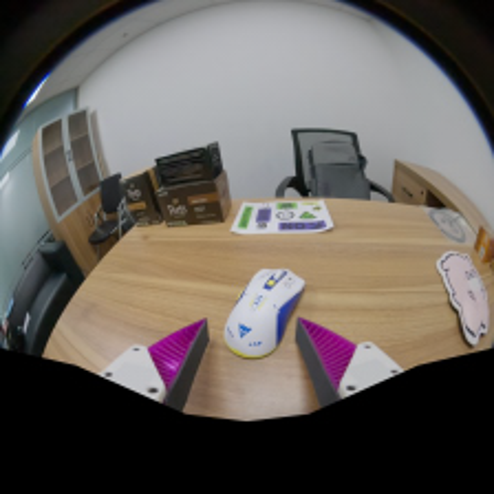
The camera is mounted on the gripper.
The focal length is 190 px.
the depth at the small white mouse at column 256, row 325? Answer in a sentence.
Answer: In this image, the depth of the small white mouse at column 256, row 325 is roughly 0.179 meters.
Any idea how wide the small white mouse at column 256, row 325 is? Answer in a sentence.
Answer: From the image, the width of the small white mouse at column 256, row 325 is estimated at 0.054 meters.
